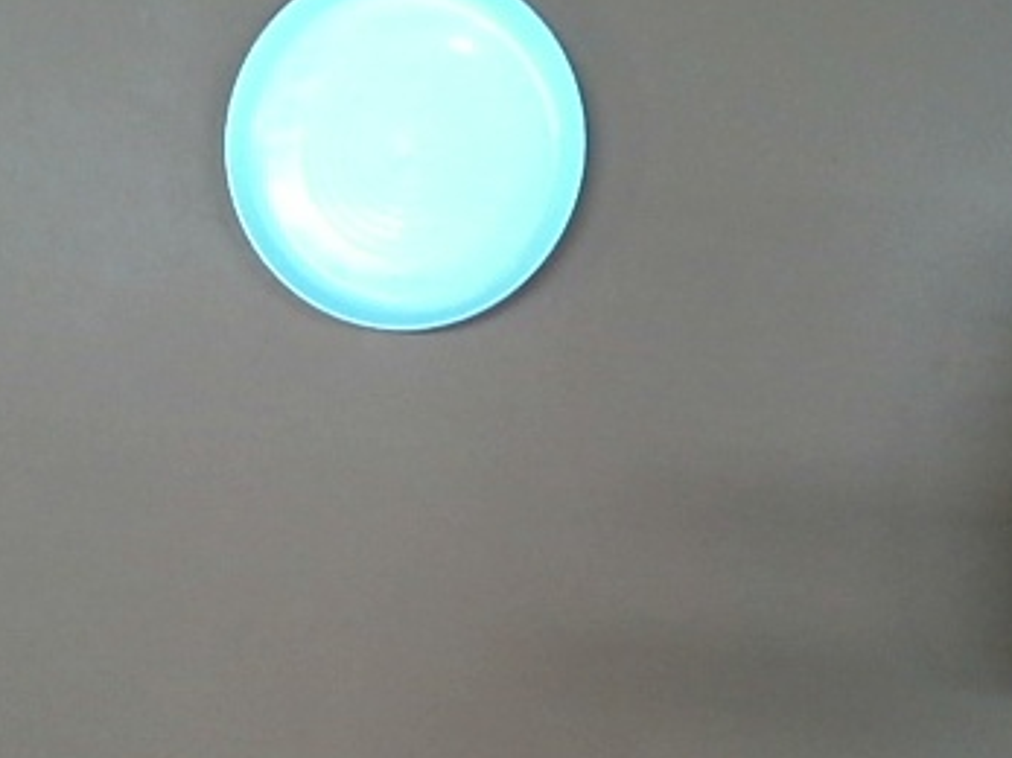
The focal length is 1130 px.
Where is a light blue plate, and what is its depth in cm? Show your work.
Location: (406, 112)
Opposite edges: (226, 144), (584, 144)
Size in pixels = 584 - 226 = 358 px
Physical size: about 18.5 cm
Depth = focal length * physical size / size in pixels = 1130 * 18.5 / 358 = 58.4 cm
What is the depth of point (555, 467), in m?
0.613
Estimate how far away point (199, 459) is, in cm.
62.8
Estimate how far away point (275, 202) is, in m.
0.594
